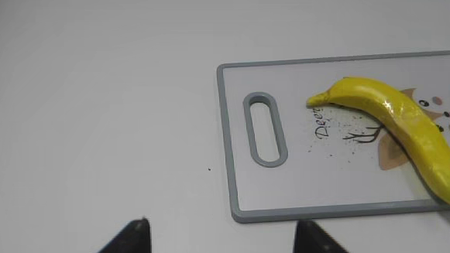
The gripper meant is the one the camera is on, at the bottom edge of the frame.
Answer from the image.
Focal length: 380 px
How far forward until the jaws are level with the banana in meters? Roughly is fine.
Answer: 0.32 metres
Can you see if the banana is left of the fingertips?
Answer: No
